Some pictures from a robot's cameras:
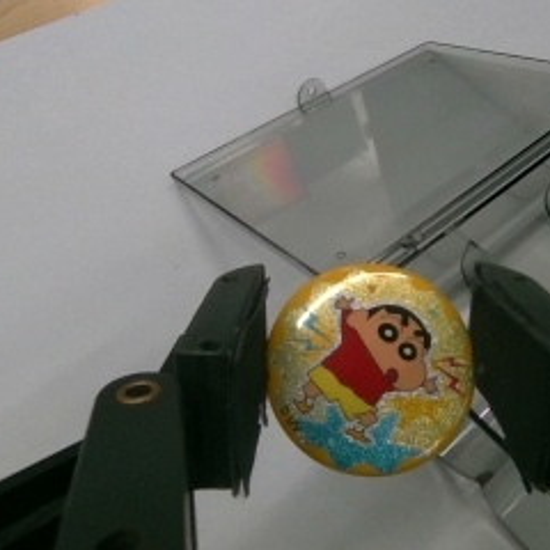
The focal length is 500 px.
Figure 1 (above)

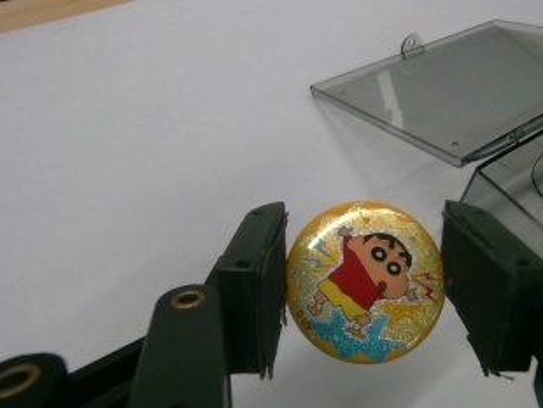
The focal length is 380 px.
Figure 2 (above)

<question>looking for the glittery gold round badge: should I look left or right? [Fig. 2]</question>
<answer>right</answer>
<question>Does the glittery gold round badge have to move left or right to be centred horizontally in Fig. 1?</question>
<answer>left</answer>
